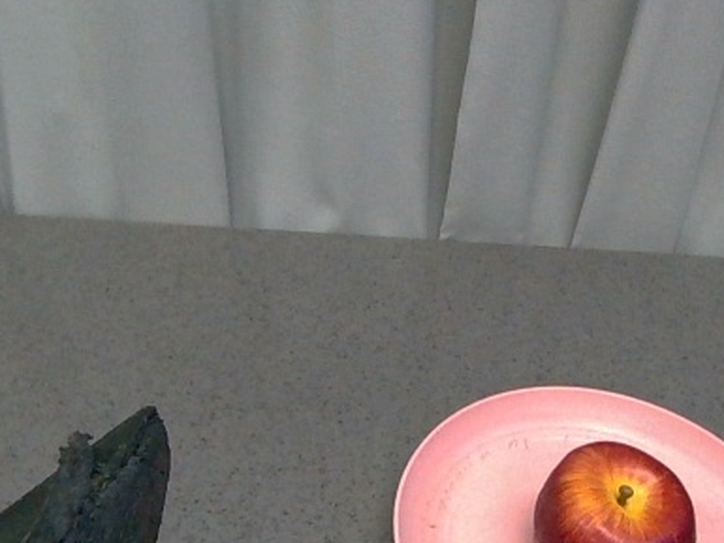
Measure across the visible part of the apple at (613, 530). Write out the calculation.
Real span ≈ 7.5 cm
Endpoints: (535, 530), (694, 530)
Span in the image = 694 - 535 = 159 px
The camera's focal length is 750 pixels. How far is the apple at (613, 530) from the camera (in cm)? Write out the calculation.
Distance = focal length × real span / span in the image = 750 × 7.5 / 159 = 35.4 cm
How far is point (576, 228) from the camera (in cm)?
70.2
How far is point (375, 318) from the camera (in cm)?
59.6
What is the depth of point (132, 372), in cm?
52.5
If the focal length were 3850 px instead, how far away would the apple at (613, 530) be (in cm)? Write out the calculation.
Distance = focal length × real span / span in the image = 3850 × 7.5 / 159 = 181.6 cm
